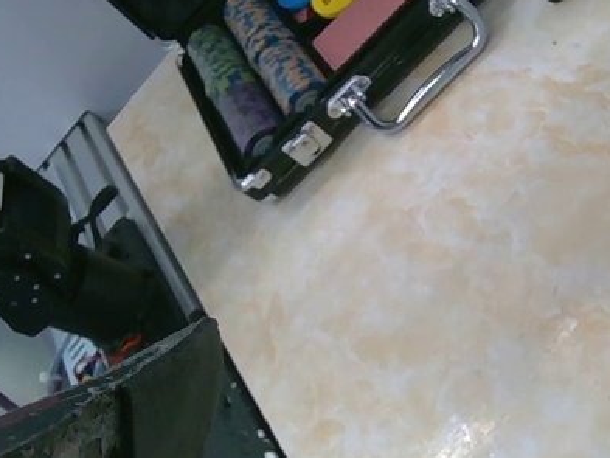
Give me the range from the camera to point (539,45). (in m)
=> 0.404
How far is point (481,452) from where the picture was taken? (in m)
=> 0.320
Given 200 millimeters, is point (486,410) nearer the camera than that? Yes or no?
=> no
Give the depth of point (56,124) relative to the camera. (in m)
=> 0.781
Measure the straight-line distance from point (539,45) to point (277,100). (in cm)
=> 19.0
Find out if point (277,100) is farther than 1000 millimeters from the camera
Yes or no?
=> no
